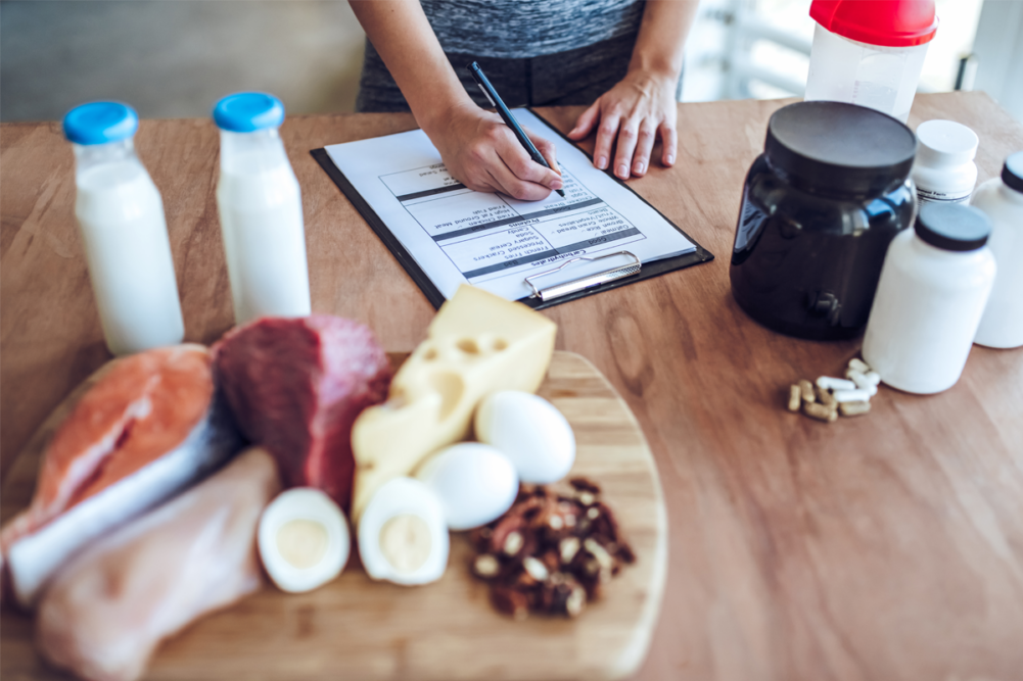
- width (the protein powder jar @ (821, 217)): 11 centimeters.
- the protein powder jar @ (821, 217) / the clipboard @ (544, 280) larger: The clipboard.
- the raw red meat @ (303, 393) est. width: 10 centimeters.
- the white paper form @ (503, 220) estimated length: 32 centimeters.
